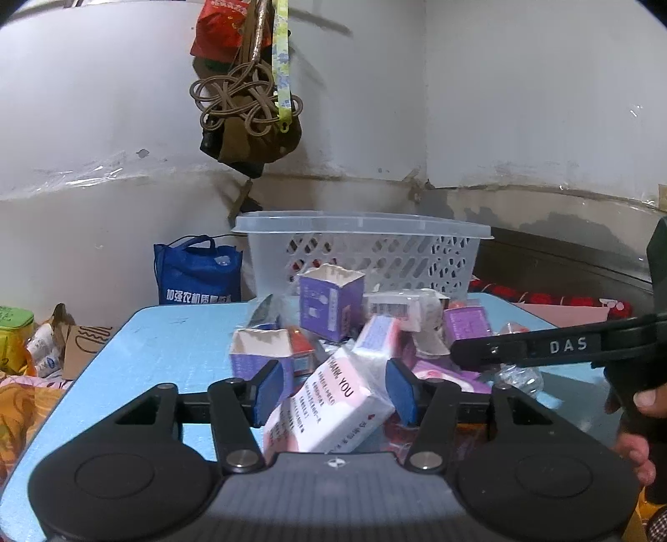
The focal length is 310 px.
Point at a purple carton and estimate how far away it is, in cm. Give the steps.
Pixel: (329, 290)
Edges: (328, 339), (332, 264)
Size in the image = sqrt((332 - 328)**2 + (339 - 264)**2) = 75 px
Physical size ~ 6.1 cm
Distance = focal length * physical size / size in the image = 310 * 6.1 / 75 = 25.2 cm
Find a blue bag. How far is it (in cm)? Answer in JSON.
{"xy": [188, 273], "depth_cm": 79.2}
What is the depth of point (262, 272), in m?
0.292
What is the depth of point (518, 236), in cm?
98.6
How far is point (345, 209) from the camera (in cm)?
117.8
